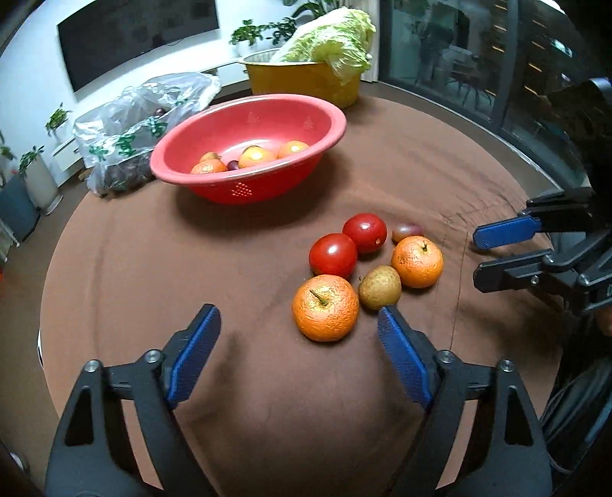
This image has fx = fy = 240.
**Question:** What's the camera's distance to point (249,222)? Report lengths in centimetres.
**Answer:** 19.9 centimetres

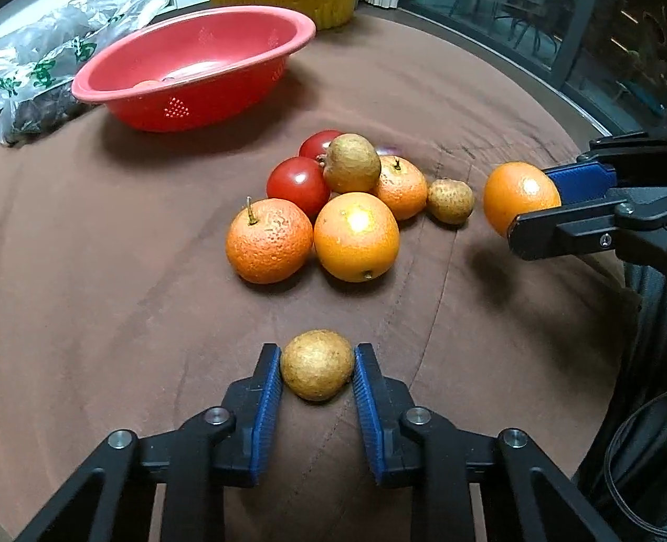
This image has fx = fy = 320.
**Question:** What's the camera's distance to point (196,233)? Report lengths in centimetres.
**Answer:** 15.8 centimetres

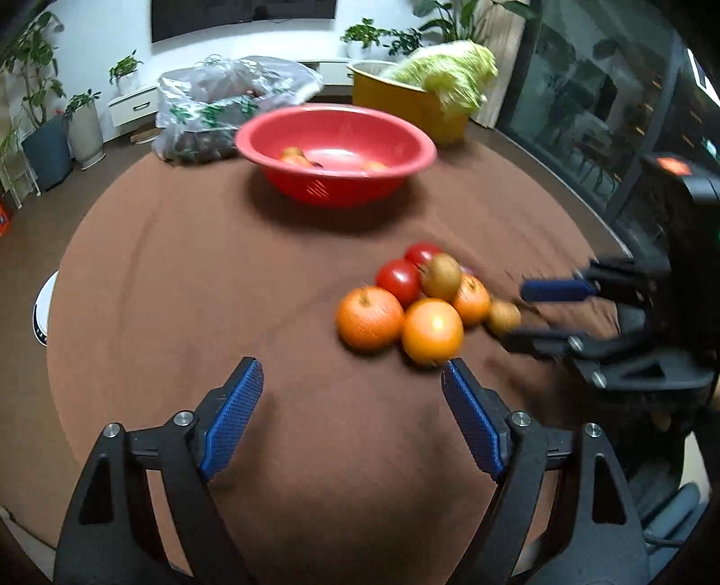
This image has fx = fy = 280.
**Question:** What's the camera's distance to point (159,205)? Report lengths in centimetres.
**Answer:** 23.7 centimetres

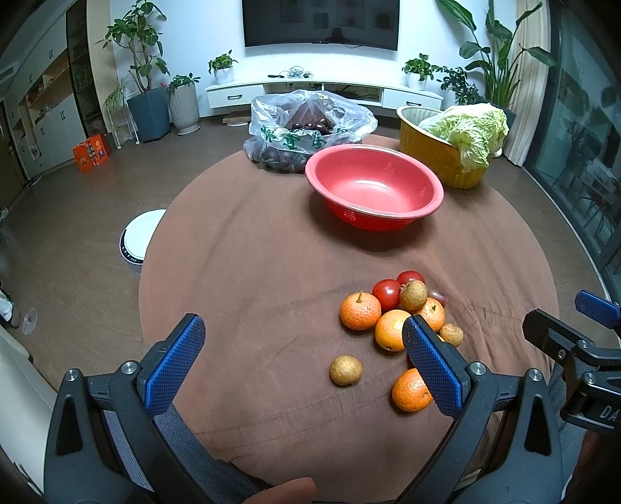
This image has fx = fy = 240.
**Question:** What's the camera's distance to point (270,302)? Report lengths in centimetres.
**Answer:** 24.2 centimetres

